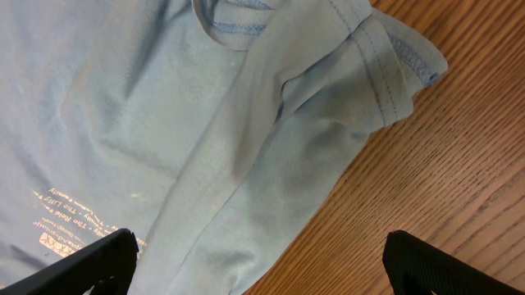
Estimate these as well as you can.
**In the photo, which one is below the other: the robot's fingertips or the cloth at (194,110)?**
The robot's fingertips

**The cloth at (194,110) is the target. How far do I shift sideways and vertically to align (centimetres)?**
Left by 4.8 cm, up by 1.5 cm

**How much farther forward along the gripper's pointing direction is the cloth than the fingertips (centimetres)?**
11.3 cm

